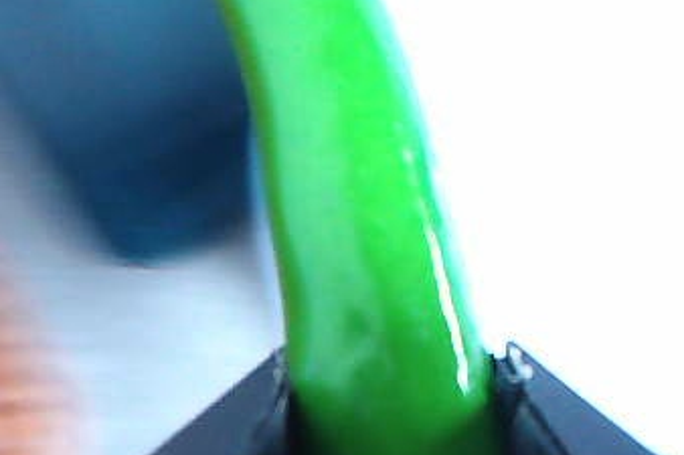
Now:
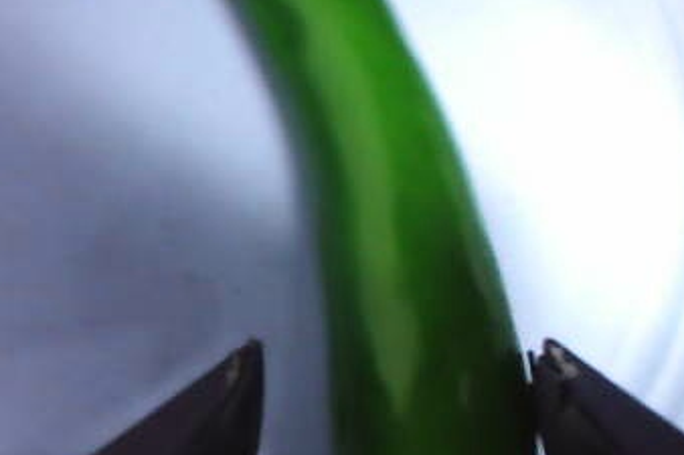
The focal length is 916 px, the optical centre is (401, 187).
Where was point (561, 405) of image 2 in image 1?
on the gripper
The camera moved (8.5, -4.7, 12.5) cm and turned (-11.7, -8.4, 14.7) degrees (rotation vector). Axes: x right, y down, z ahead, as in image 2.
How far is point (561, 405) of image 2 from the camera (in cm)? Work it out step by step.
In image 1: it moves with the camera, so can't triangulate
Depth: about 11.5 cm
